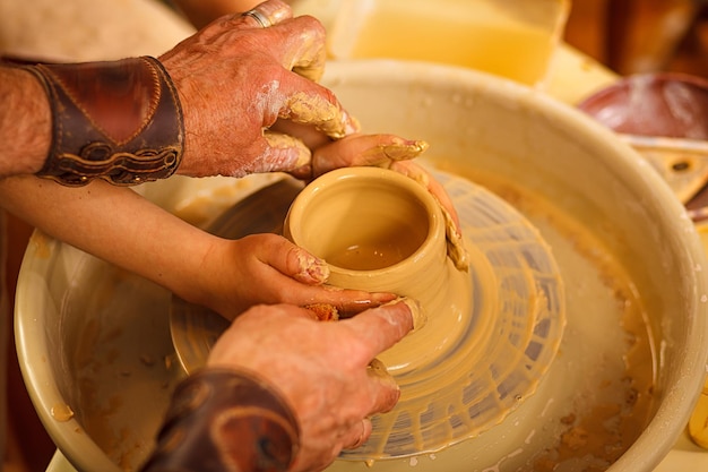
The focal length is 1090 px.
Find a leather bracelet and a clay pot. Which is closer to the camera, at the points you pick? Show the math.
Leather bracelet: pixel (112, 121), depth ≈ 66.9 cm
Clay pot: pixel (382, 249), depth ≈ 82.6 cm
Compare the depths: 66.9 < 82.6
Answer: leather bracelet
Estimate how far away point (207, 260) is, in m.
0.77
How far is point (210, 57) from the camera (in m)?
0.73
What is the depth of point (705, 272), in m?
0.80
